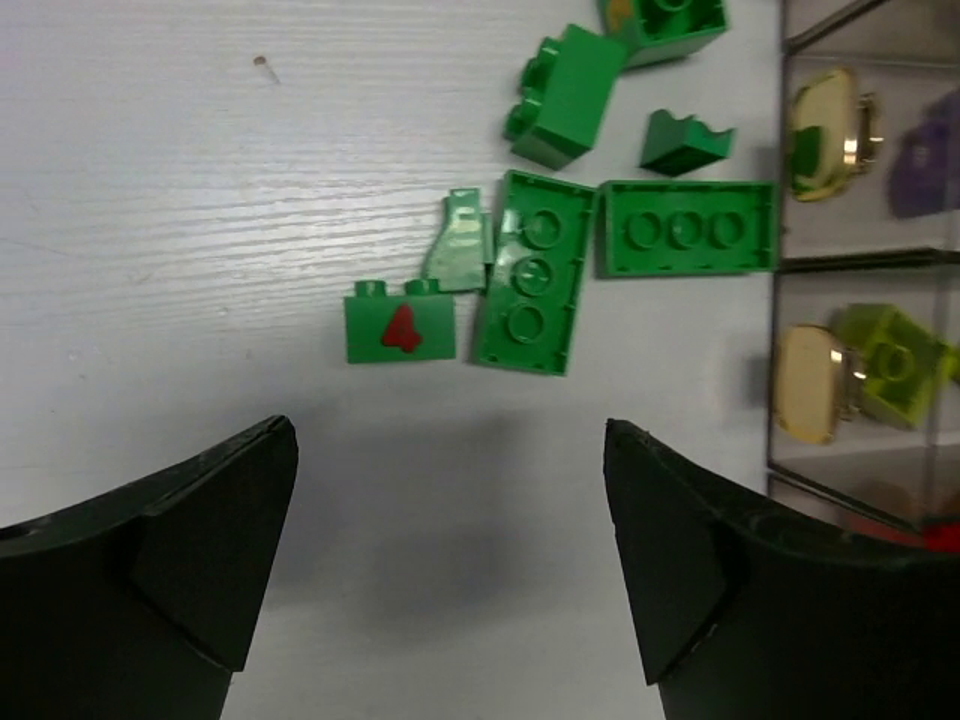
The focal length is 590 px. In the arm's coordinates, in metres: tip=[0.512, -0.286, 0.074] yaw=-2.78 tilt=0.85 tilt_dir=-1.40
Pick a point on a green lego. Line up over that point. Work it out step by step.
Green lego: pixel (525, 326)
Where the gripper would land: (419, 405)
Gap right in the picture: about 0.035 m
Gap up in the picture: about 0.027 m
Picture right, in the arm's axes = (cos(yaw), sin(yaw)) = (cos(-2.78), sin(-2.78)) = (-0.935, -0.354)
Picture up, in the arm's axes = (-sin(yaw), cos(yaw)) = (0.354, -0.935)
Move = gap right * picture right + gap up * picture up = 0.035 * (-0.935, -0.354) + 0.027 * (0.354, -0.935) = (-0.023, -0.038) m
Goal = tip + move = (0.512, -0.286) + (-0.023, -0.038) = (0.489, -0.324) m
Distance to move = sqrt((-0.023)^2 + (-0.038)^2) = 0.044 m
Lined up before the move (within 0.02 m)? 0.044 >= 0.02, so no
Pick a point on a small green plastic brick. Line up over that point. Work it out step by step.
Small green plastic brick: pixel (567, 81)
Where the gripper would land: (419, 405)
Gap right in the picture: about 0.039 m
Gap up in the picture: about 0.098 m
Picture right, in the arm's axes = (cos(yaw), sin(yaw)) = (cos(-2.78), sin(-2.78)) = (-0.935, -0.354)
Picture up, in the arm's axes = (-sin(yaw), cos(yaw)) = (0.354, -0.935)
Move = gap right * picture right + gap up * picture up = 0.039 * (-0.935, -0.354) + 0.098 * (0.354, -0.935) = (-0.002, -0.105) m
Goal = tip + move = (0.512, -0.286) + (-0.002, -0.105) = (0.510, -0.391) m
Distance to move = sqrt((-0.002)^2 + (-0.105)^2) = 0.105 m
Lined up before the move (within 0.02 m)? 0.105 >= 0.02, so no
